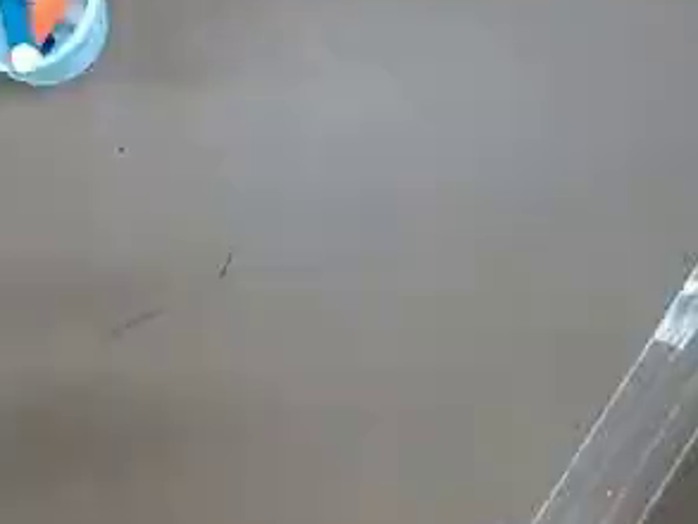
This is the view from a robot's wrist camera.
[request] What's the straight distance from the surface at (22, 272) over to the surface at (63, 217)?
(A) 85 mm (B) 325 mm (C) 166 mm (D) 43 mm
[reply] (D)
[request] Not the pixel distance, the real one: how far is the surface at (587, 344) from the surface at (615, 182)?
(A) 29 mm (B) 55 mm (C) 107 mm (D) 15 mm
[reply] (C)
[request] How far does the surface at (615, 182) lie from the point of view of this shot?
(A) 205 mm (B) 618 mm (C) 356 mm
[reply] (B)
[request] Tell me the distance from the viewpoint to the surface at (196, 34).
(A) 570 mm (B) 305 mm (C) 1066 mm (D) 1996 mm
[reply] (A)
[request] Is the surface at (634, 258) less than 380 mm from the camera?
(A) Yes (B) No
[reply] (B)
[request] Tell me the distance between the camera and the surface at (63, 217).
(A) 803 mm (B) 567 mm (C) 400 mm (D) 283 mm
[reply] (B)
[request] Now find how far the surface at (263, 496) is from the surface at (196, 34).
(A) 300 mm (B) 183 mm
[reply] (A)
